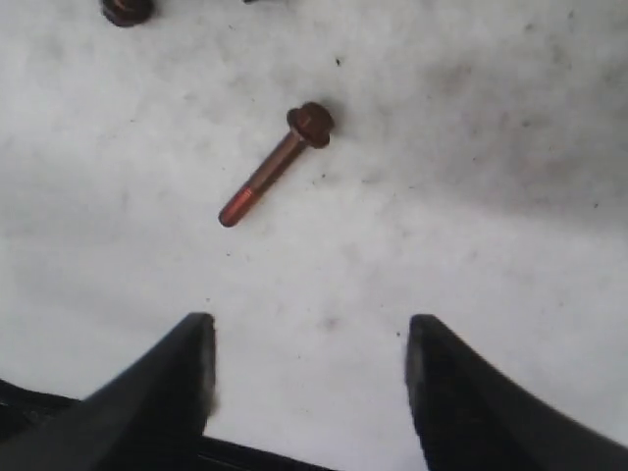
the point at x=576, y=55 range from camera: 16.5 centimetres
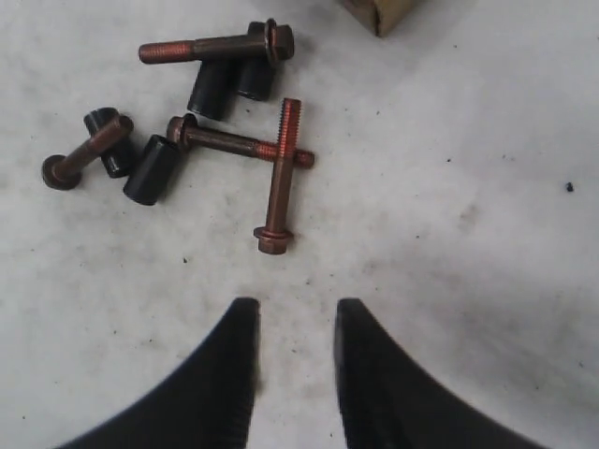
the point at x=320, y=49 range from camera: 22.5 centimetres
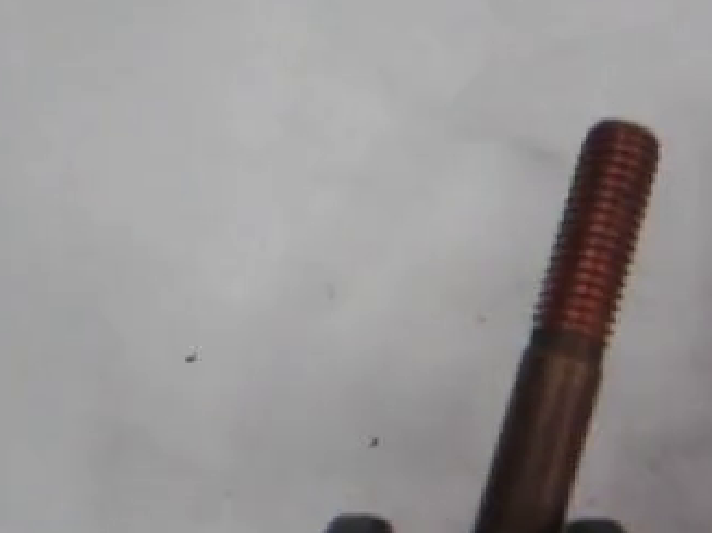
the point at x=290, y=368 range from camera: 18.4 centimetres
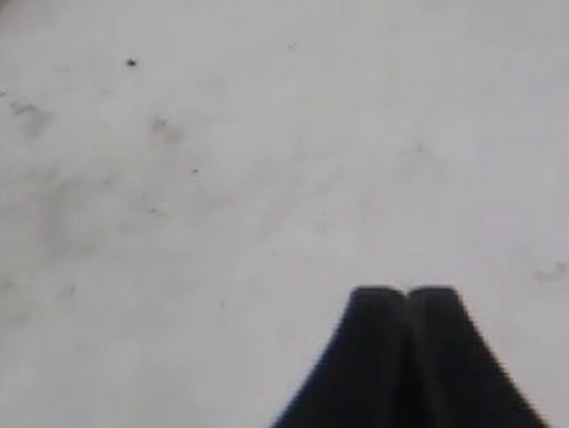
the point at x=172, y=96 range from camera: 36.3 centimetres
